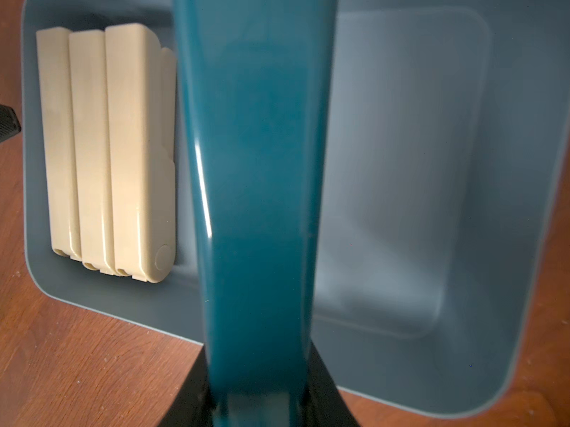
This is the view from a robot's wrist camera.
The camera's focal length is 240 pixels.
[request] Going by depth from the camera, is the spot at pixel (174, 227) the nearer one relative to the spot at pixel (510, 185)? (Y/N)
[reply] N.
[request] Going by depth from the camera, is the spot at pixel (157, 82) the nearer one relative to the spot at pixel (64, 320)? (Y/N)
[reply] Y.
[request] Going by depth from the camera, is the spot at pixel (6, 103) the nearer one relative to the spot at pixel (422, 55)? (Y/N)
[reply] N.
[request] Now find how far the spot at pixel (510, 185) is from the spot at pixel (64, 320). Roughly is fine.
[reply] 0.33 metres.
